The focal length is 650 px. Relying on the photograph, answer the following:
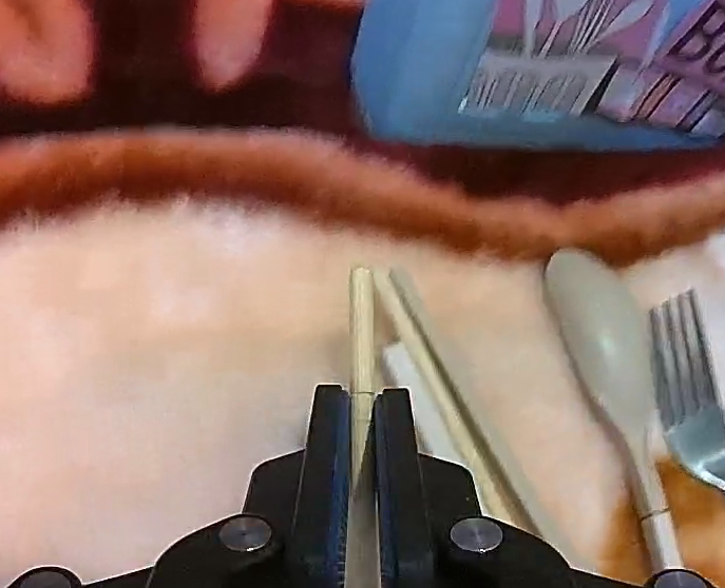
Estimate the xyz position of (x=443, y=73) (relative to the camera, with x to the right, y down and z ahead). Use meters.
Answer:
(0.023, -0.062, 0.174)

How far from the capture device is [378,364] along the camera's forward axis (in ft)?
0.49

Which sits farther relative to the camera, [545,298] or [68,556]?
[545,298]

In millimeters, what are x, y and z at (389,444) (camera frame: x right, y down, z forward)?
(5, 25, 107)

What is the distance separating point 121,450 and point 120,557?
0.02 metres

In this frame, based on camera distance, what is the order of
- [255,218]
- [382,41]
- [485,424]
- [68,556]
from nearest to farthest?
[68,556]
[485,424]
[255,218]
[382,41]

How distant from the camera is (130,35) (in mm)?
188

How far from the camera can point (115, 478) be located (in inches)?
4.93

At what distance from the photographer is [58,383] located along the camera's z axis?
0.13 m

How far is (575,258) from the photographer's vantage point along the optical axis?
0.582 feet

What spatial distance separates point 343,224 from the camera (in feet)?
0.55

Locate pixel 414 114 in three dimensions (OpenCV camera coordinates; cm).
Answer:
(1.5, -5.4, 18.9)

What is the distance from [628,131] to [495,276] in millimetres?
82

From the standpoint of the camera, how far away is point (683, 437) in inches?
6.33

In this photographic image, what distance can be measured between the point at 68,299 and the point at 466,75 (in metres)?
0.12

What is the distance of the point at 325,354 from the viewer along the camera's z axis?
0.490 ft

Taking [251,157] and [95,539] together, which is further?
[251,157]

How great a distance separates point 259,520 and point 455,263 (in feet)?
0.33

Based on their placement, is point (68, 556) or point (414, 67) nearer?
point (68, 556)

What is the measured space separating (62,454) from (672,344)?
155mm

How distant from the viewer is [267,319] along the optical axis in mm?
150

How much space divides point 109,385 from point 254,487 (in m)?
0.05

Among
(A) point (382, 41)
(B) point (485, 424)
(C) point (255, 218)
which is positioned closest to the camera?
(B) point (485, 424)
